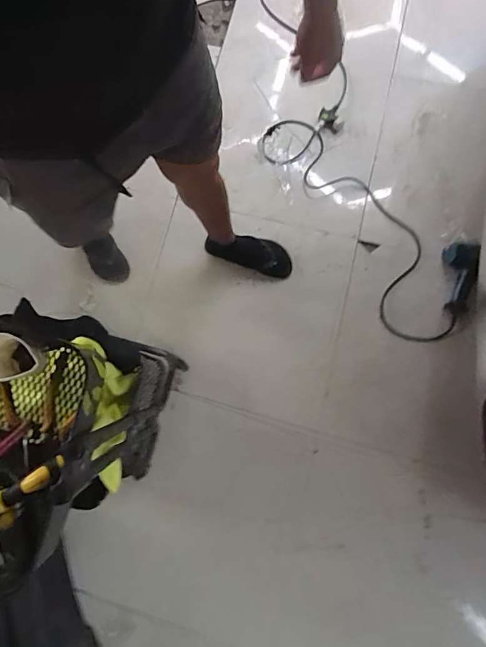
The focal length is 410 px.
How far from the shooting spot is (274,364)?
129.0 centimetres

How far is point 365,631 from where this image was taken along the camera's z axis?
127.9 centimetres

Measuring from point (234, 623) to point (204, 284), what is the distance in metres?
1.006

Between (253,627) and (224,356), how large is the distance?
776 millimetres

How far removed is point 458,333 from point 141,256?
95.2cm

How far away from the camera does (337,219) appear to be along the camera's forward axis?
1328 millimetres

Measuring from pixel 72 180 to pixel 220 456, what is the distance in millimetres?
920

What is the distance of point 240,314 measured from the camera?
1313 millimetres

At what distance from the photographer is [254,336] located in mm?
1306

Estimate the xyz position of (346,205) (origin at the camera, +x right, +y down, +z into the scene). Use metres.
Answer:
(0.325, -0.385, 1.333)

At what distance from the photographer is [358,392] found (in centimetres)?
124.9

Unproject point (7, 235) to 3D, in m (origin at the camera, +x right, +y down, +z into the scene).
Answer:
(-0.786, -0.295, 1.268)

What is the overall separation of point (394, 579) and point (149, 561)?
695 millimetres

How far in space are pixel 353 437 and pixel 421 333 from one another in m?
0.365

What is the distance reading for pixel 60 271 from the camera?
1266 mm

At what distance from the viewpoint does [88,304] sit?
4.143ft

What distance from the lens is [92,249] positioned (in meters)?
1.262

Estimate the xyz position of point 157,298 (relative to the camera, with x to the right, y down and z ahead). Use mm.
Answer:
(-278, -87, 1287)
